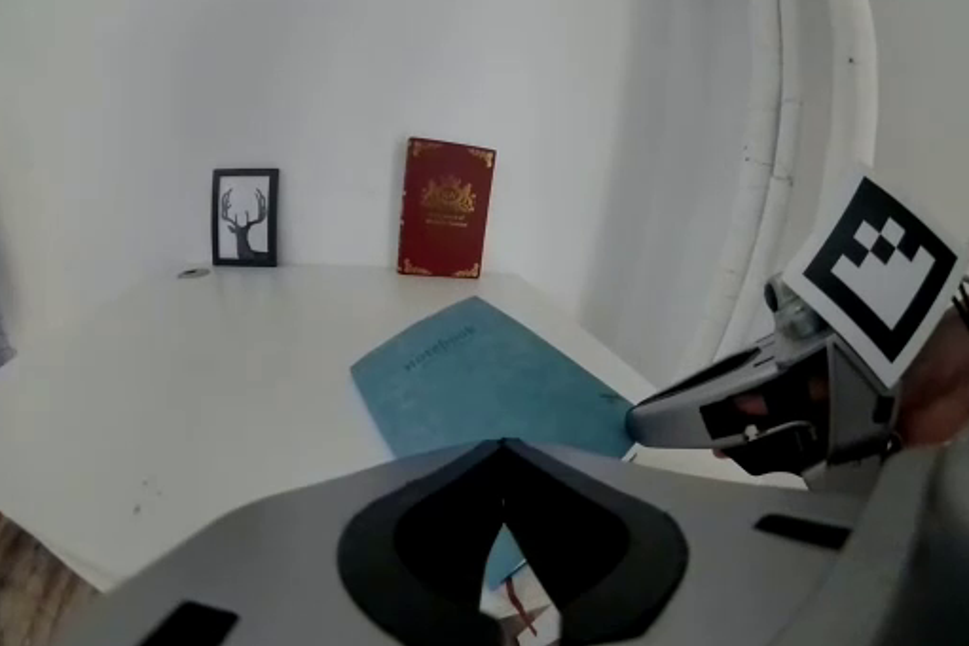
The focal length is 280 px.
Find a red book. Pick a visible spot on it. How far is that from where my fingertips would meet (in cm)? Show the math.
Where the fingertips would meet: pixel (513, 424), depth ≈ 11.0 cm
Red book: pixel (444, 203), depth ≈ 55.0 cm
Forward = object depth − fingertip depth = 55.0 − 11.0 = 44.0 cm
Right of the fingertips ≈ -10.5 cm
Down from the fingertips ≈ -23.3 cm
Distance = √(forward² + right² + down²) = √(44.0² + (-10.5)² + (-23.3)²) = 50.9 cm
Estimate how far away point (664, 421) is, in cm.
14.2
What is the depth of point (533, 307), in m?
0.495
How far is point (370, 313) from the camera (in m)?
0.382
